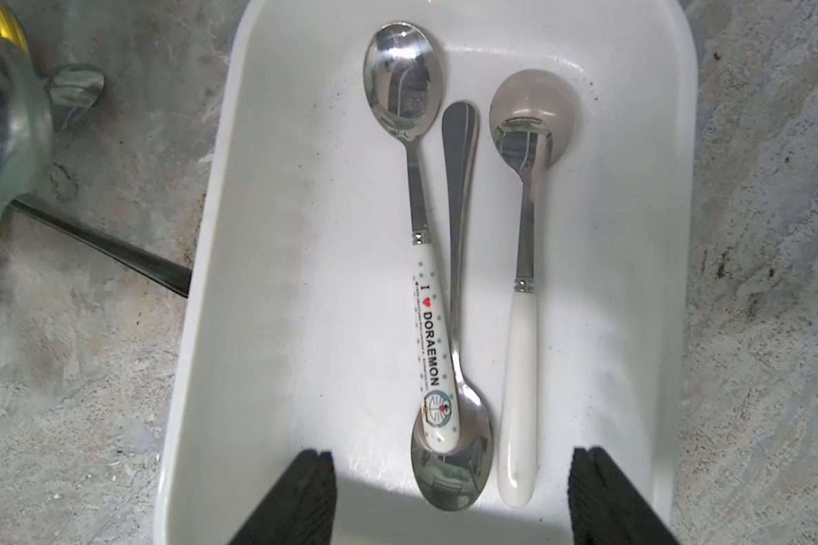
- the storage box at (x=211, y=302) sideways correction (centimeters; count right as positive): -8
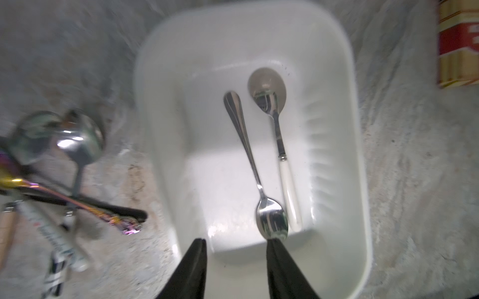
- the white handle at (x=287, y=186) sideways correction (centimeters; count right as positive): 6
